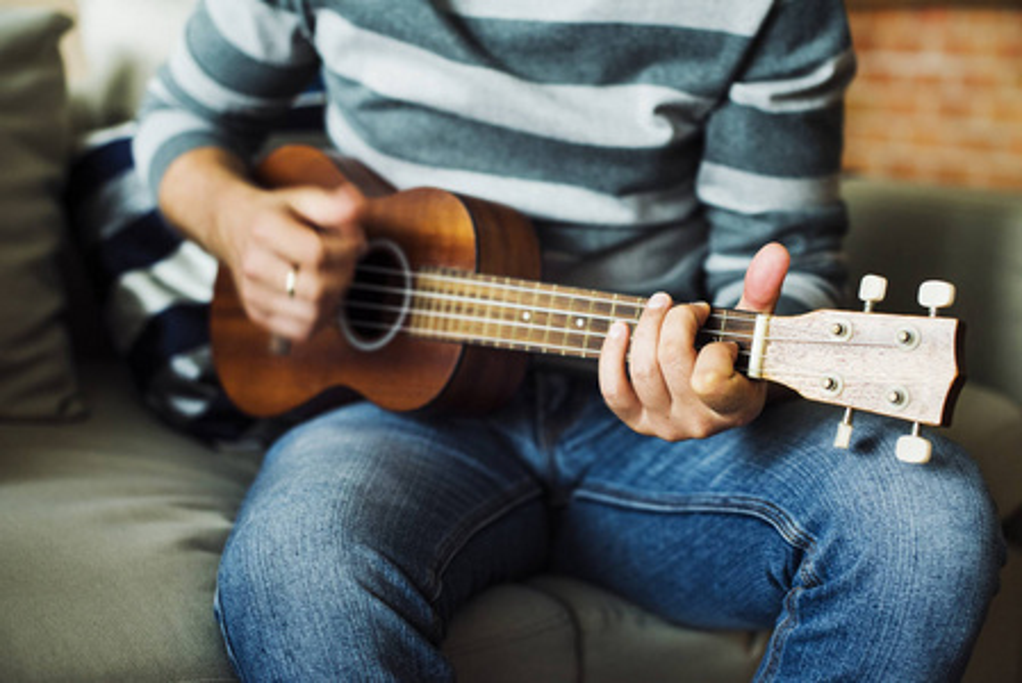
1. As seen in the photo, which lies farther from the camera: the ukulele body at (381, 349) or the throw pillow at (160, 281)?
the throw pillow
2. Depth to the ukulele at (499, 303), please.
about 98.3 cm
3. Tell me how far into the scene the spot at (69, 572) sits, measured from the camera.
about 92.8 cm
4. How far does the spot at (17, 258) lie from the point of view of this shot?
about 116.0 cm
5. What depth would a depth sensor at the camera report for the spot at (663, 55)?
about 104.1 cm
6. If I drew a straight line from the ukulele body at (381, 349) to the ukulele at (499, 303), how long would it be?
about 10.7 cm
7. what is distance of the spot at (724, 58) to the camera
about 102.4 cm
